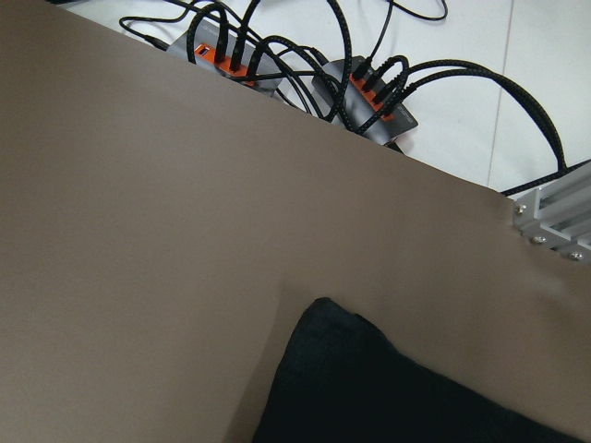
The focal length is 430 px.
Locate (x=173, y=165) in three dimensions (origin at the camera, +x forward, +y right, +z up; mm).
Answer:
(281, -80, 38)

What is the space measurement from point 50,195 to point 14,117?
0.189ft

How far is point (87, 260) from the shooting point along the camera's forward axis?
24.6cm

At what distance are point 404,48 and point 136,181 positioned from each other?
0.344 meters

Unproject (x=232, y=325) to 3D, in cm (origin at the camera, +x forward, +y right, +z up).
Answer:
(25.5, -3.8, -6.0)

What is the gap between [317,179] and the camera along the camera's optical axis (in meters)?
0.305

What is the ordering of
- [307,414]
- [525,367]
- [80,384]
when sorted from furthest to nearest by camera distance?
1. [525,367]
2. [307,414]
3. [80,384]

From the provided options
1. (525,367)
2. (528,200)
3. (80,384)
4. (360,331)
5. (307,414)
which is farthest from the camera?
(528,200)

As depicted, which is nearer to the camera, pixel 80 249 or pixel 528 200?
pixel 80 249

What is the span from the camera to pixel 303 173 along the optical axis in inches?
11.98

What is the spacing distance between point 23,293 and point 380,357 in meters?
0.210

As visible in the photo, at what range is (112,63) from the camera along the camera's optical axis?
29.5 cm

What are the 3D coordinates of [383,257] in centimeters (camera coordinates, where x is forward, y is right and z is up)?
(29.7, 6.1, -2.3)

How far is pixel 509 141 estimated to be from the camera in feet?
1.538

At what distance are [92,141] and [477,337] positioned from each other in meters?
0.285

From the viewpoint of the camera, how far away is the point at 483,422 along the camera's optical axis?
0.272 metres

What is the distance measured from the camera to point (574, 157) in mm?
484

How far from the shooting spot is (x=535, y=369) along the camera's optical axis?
29.7 cm

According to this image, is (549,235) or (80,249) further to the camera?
(549,235)

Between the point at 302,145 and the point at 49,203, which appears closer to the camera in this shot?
the point at 49,203

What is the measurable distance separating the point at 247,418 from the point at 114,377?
7.5cm

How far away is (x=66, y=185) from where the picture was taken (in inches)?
10.18

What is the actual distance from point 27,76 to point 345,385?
28.1 cm
